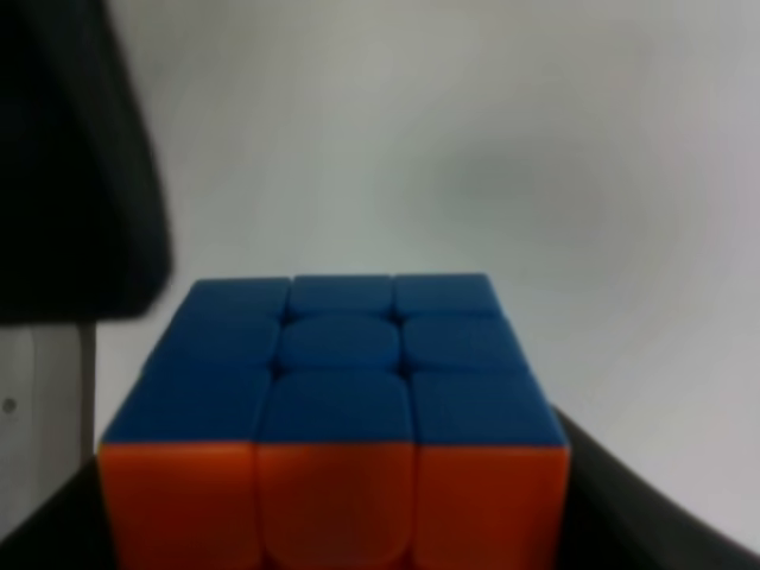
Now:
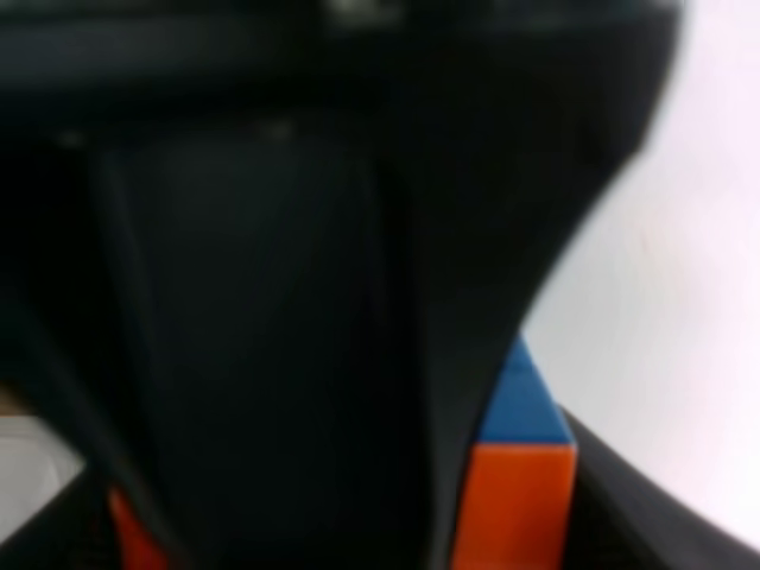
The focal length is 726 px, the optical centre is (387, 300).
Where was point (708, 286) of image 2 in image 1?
[709, 103]
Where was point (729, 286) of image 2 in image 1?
[733, 103]
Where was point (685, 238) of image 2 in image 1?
[686, 49]
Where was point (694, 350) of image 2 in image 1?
[689, 176]
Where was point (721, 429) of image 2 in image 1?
[714, 260]
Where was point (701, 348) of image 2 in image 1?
[697, 173]
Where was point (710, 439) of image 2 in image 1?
[701, 271]
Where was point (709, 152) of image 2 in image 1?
out of view
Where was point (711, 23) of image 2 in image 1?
out of view
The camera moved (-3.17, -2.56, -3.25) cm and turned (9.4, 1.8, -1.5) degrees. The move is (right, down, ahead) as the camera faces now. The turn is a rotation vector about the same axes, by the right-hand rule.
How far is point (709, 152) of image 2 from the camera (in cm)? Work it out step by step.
Same point in image 1: out of view, so can't triangulate
Depth by eye ≈ 46.3 cm
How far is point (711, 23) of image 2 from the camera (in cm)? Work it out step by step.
Same point in image 1: out of view, so can't triangulate
Depth by eye ≈ 47.9 cm
